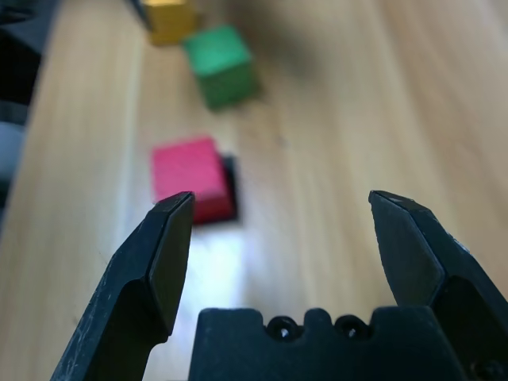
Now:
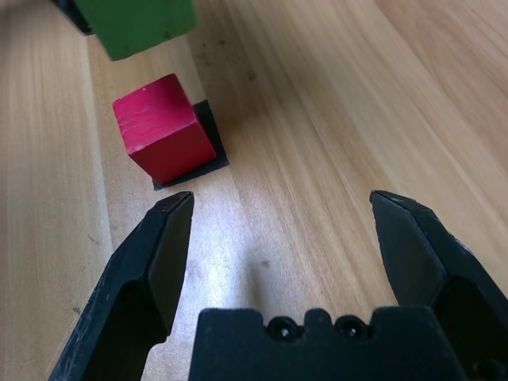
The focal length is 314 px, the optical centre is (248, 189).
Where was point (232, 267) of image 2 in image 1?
hidden
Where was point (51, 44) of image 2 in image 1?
[109, 58]
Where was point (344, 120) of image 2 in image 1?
[356, 210]
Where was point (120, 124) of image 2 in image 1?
[152, 169]
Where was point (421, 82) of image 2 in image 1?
[435, 193]
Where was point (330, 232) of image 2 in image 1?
hidden
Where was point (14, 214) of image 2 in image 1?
[41, 216]
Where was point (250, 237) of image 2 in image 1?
[243, 300]
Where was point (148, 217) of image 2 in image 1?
on the gripper
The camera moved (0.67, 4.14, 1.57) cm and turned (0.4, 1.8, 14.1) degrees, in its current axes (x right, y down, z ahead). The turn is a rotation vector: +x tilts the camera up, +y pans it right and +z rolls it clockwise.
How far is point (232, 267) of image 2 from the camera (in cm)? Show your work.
Same point in image 1: hidden, so can't triangulate
Depth ≈ 16.6 cm
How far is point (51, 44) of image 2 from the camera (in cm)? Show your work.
Same point in image 1: (109, 58)
Lens distortion: small
Without the rotation = (109, 58) rotated by (-0.4, -1.8, -14.1) degrees = (69, 98)
Shift in y = 98 − 44 = 54 px
Pixels from centre = 98 − 189 = -91 px
Depth = (focal length × move down − pixels from centre × move ahead) ÷ shift = (314 × 4.14 − (-91) × 1.57) ÷ 54 = (1299.96 − (-142.87)) ÷ 54 = 1442.83 ÷ 54 = 26.7 cm
